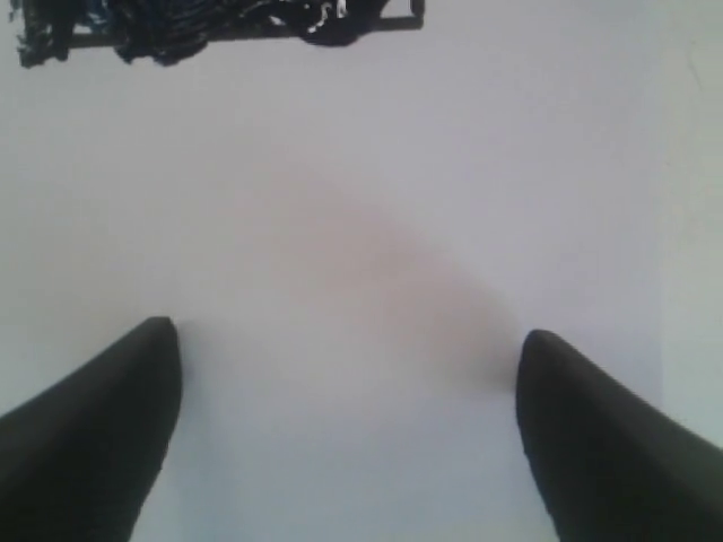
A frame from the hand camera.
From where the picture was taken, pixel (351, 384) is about 125 millimeters away.
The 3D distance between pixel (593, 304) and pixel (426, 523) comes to 63 millimeters.
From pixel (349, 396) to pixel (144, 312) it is 49 millimeters.
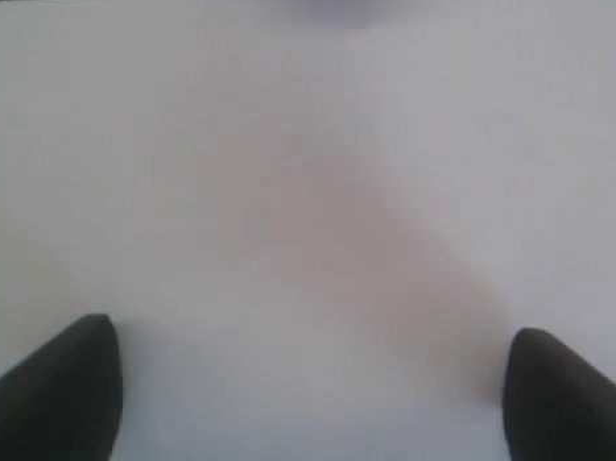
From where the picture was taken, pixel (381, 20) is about 124 millimeters away.
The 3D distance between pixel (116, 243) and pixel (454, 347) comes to 69 millimeters.
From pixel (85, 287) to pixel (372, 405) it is 60 millimeters.
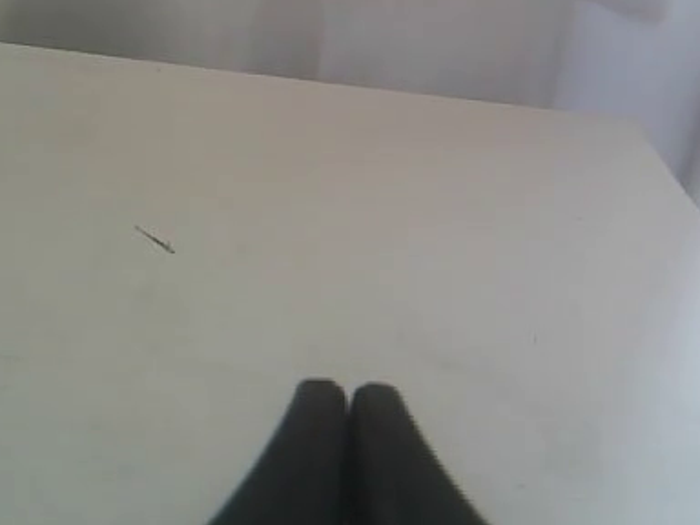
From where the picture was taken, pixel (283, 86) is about 689 millimeters away.
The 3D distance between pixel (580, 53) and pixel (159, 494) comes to 574 millimeters.
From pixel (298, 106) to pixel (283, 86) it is 36 millimeters.
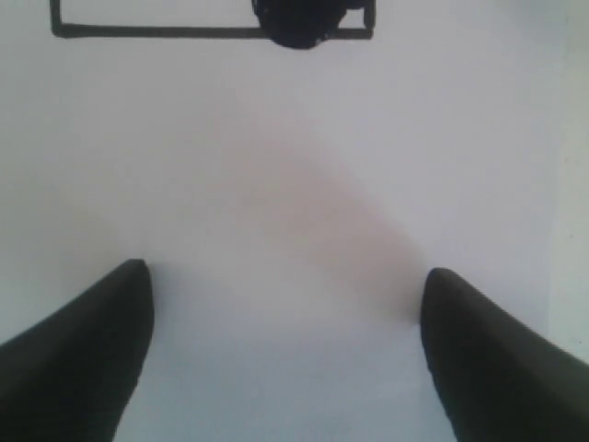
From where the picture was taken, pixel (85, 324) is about 86 millimeters away.
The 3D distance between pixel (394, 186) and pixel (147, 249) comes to 68 millimeters.
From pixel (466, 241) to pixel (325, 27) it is 69 millimeters.
